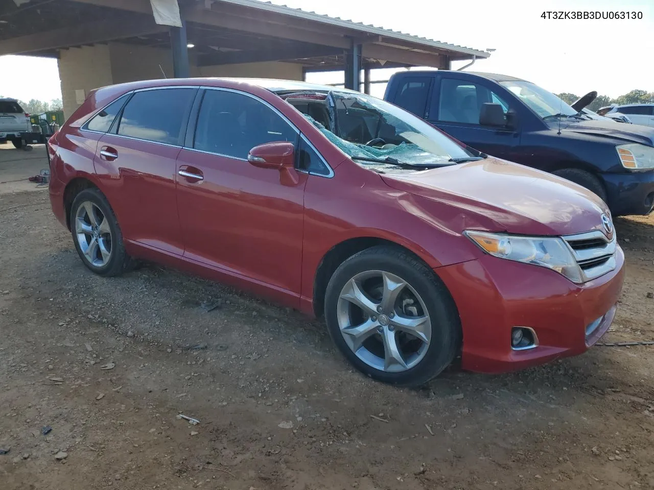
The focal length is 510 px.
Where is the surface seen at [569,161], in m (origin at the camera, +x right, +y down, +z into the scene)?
(2.67, -0.92, 5.62)

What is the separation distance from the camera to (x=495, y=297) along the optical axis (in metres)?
2.43

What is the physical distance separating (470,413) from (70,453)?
1.94 m

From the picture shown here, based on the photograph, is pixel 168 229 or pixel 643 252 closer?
pixel 168 229

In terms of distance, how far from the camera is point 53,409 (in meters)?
2.66

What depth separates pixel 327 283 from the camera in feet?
10.2

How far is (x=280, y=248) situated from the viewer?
3.14 meters

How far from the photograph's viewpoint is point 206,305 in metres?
3.93

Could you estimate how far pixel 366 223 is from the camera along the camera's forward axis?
2754mm

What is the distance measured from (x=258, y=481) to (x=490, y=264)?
1.43m

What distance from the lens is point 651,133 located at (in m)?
5.88

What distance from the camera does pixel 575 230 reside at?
2650 millimetres

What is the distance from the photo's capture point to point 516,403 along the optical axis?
8.94 feet

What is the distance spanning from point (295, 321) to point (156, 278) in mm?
1518

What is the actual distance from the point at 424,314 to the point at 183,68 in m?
9.49

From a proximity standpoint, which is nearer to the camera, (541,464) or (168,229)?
(541,464)

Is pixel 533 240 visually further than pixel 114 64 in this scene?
No

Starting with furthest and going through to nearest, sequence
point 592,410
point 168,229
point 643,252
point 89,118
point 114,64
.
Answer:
point 114,64 > point 643,252 > point 89,118 > point 168,229 > point 592,410

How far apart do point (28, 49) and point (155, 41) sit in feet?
12.7

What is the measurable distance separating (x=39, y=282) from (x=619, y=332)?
15.2ft

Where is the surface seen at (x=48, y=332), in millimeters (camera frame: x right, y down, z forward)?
(-1921, 604, 3521)

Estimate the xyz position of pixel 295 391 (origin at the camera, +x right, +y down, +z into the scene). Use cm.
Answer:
(-18, 81, 283)

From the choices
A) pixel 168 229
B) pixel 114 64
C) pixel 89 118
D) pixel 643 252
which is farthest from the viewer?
pixel 114 64
